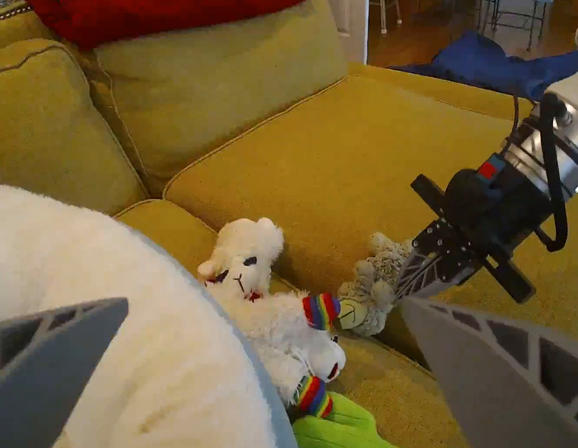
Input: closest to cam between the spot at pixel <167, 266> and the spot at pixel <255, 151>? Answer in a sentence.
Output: The closer one is the spot at pixel <167, 266>.
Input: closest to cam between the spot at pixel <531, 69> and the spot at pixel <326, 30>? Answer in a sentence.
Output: The closer one is the spot at pixel <326, 30>.
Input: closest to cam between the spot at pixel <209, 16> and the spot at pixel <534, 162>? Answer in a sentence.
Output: The closer one is the spot at pixel <534, 162>.
